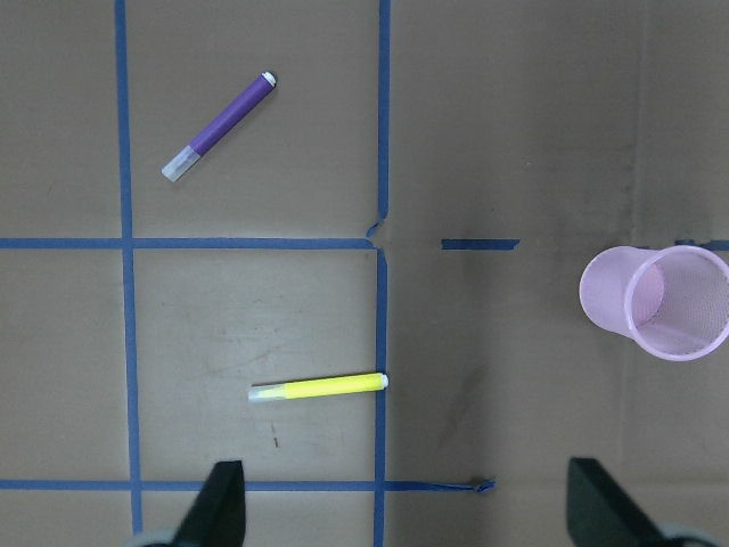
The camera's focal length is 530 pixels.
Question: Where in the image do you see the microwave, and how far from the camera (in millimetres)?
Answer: not in view

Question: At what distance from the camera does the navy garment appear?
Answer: can't see any navy garment

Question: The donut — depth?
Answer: no donut in this image

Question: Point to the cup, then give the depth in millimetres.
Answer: (654, 301), 501mm

